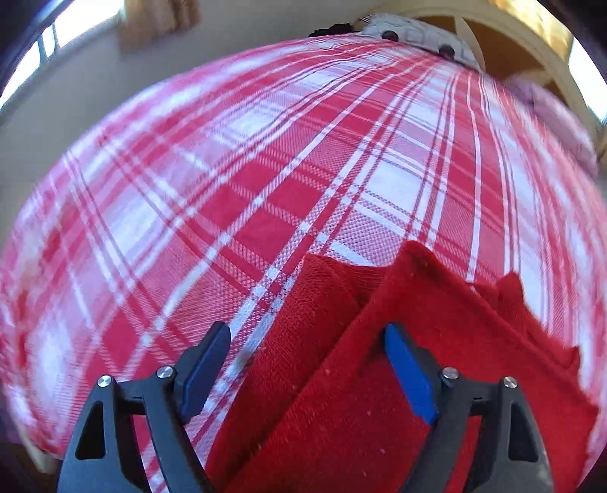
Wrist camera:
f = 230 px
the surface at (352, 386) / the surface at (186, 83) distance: 0.523 m
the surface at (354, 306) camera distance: 0.129 m
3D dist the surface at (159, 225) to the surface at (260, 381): 0.139 m
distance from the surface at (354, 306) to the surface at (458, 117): 0.351 m
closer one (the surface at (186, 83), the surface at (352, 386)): The surface at (352, 386)
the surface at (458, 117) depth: 0.254 m
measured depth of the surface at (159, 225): 0.158 m
